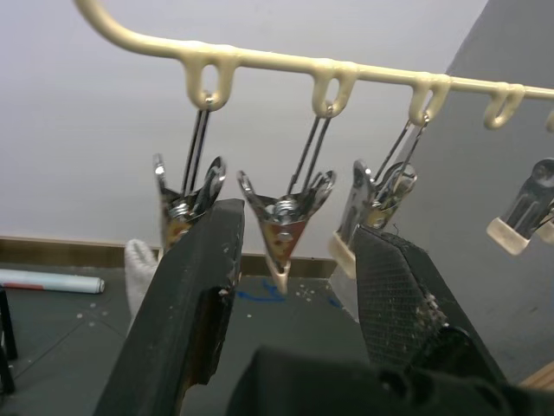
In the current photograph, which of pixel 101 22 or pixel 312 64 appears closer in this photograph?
pixel 101 22

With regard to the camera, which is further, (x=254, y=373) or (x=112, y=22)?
(x=112, y=22)

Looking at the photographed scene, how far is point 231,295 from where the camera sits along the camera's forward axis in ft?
0.217

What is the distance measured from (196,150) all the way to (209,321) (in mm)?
151

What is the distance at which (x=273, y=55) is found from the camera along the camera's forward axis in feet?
0.459

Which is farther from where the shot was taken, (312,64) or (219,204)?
(312,64)

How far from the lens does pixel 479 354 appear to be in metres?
0.060

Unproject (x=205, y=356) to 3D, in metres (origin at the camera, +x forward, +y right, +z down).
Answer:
(0.066, -0.014, 0.029)

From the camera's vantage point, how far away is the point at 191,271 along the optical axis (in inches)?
2.59

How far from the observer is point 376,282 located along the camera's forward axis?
0.085m

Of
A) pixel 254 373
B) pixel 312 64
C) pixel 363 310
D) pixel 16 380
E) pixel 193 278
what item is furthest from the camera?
pixel 16 380

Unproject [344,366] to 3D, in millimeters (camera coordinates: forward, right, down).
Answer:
(46, 9, 21)

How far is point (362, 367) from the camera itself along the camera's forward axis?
0.046 metres

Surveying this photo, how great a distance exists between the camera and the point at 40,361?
671mm

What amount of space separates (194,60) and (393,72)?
97 mm

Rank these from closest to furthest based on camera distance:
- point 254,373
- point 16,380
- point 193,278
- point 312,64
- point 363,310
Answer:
point 254,373, point 193,278, point 363,310, point 312,64, point 16,380

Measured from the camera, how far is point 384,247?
0.086 m

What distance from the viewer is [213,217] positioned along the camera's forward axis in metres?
0.084

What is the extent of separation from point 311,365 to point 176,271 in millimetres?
33

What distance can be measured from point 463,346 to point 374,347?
0.022m

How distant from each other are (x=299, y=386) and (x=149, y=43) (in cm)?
11.7

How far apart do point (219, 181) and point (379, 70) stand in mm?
96

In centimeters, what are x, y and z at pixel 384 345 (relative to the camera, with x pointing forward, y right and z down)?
(7.5, 2.4, 3.1)
